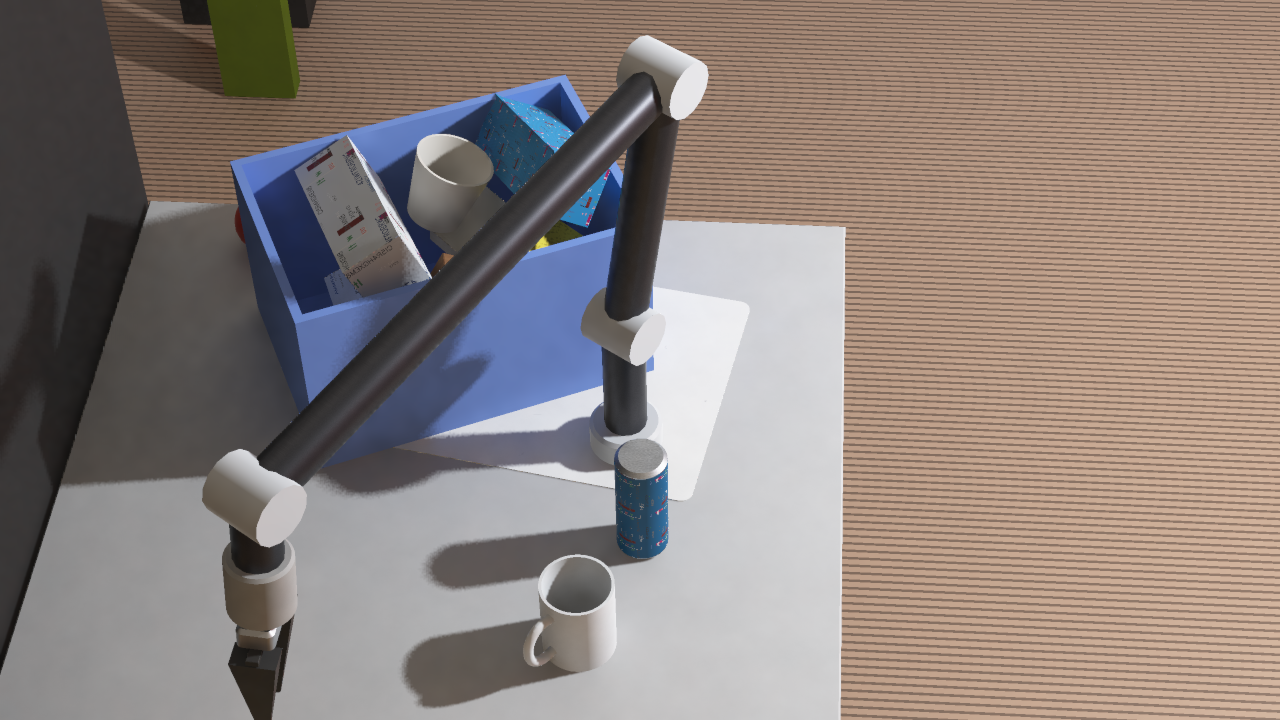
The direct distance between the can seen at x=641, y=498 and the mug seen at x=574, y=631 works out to 0.15 m.
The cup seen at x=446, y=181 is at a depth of 2.37 m.
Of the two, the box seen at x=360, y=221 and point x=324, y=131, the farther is point x=324, y=131.
